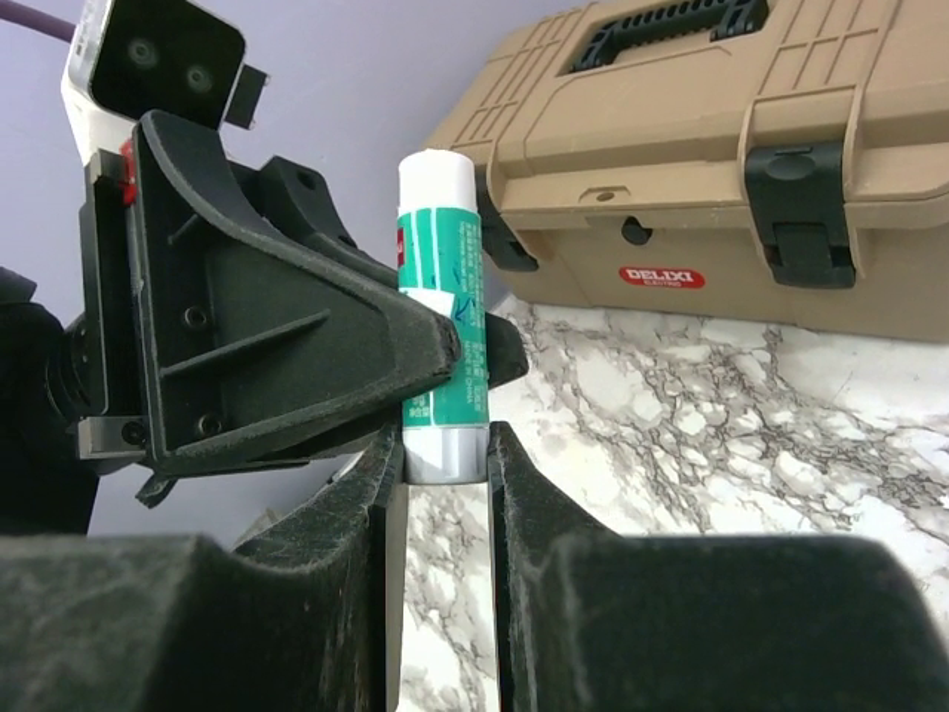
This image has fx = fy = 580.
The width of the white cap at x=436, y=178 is 0.017m.
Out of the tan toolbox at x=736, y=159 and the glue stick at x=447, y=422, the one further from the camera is the tan toolbox.
